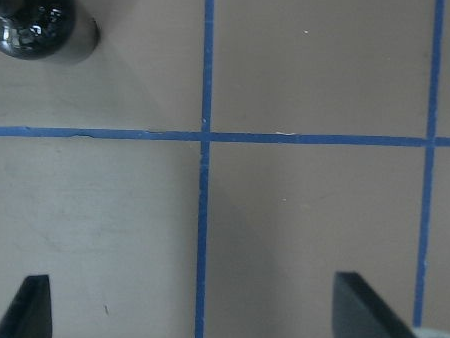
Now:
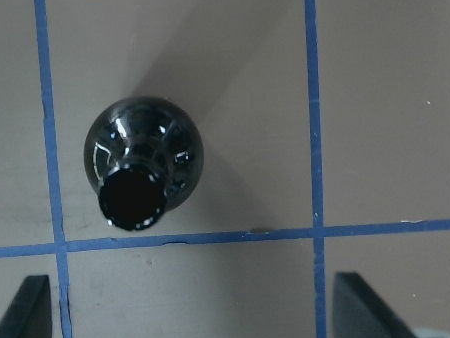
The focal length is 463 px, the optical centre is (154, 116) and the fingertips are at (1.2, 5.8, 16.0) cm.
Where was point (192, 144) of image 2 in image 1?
[69, 9]
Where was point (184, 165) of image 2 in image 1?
[56, 20]
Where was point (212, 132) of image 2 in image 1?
[120, 41]
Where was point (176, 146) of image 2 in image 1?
[51, 2]
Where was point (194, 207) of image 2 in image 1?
[99, 104]
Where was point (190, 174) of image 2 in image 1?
[61, 27]
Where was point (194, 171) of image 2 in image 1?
[65, 26]
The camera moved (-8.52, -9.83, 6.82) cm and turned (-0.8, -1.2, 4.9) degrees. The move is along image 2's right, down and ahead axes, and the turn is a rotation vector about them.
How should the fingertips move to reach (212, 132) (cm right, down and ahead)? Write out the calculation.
Same point in image 1: (120, 41)
Lens distortion: small
Without the rotation = (120, 41) rotated by (0.8, 1.2, -4.9) degrees = (123, 37)
Disparity in y = 37 - 132 = -95 px
Pixels from centre = 37 - 116 = -79 px
Depth = (focal length * move down - pixels from centre * move ahead) / disparity = (463 * (-9.83) - (-79) * 6.82) / (-95) = (-4551.29 - (-538.78)) / (-95) = -4012.51 / (-95) = 42.2 cm
Right of the camera = (x - centre x) * depth / focal length = (212 - 154) * 42.2 / 463 = 5.3 cm
Down from the camera = (y - centre y) * depth / focal length = (132 - 116) * 42.2 / 463 = 1.5 cm
Offset = (right, down, depth) - fingertips = (5.3, 1.5, 42.2) - (1.2, 5.8, 16.0) = (4.1, -4.3, 26.2) cm
Between the fingers? no
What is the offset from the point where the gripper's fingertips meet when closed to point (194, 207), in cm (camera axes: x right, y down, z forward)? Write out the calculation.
Same point in image 1: (99, 104)
Lens distortion: small
Without the rotation = (99, 104) rotated by (0.8, 1.2, -4.9) degrees = (108, 102)
Disparity in y = 102 - 207 = -105 px
Pixels from centre = 102 - 116 = -14 px
Depth = (focal length * move down - pixels from centre * move ahead) / disparity = (463 * (-9.83) - (-14) * 6.82) / (-105) = (-4551.29 - (-95.48)) / (-105) = -4455.81 / (-105) = 42.4 cm
Right of the camera = (x - centre x) * depth / focal length = (194 - 154) * 42.4 / 463 = 3.7 cm
Down from the camera = (y - centre y) * depth / focal length = (207 - 116) * 42.4 / 463 = 8.3 cm
Offset = (right, down, depth) - fingertips = (3.7, 8.3, 42.4) - (1.2, 5.8, 16.0) = (2.5, 2.5, 26.4) cm
Between the fingers? no
